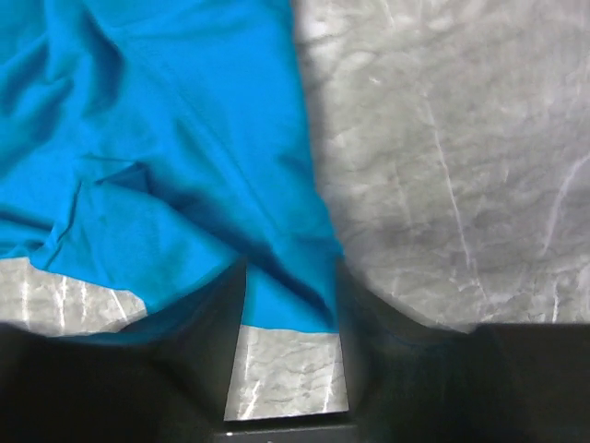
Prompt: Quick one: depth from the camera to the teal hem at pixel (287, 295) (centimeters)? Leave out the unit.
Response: 18.8

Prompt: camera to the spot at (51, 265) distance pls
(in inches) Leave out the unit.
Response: 8.1

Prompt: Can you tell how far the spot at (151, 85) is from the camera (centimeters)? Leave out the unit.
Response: 18.1

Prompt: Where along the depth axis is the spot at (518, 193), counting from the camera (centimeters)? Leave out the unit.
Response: 17.0

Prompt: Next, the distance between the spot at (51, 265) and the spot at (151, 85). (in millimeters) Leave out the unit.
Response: 118

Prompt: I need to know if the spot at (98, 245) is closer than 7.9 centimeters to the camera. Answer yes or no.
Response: No

